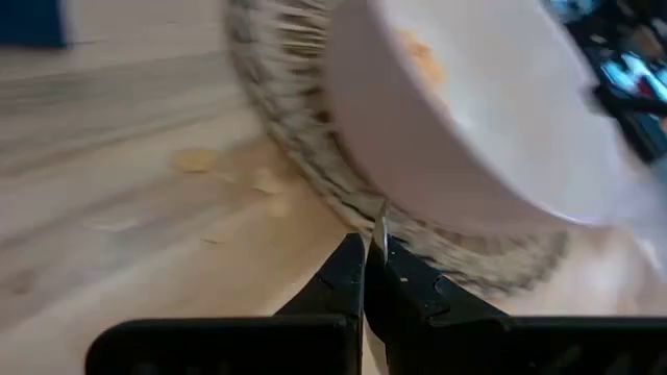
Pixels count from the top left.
camera-to-point [134, 196] distance: 14.1 centimetres.
camera-to-point [97, 131] distance: 14.2 centimetres.
camera-to-point [46, 78] distance: 13.9 centimetres.
camera-to-point [10, 102] distance: 12.9 centimetres.
camera-to-point [33, 174] distance: 12.5 centimetres.
camera-to-point [91, 153] distance: 13.7 centimetres.
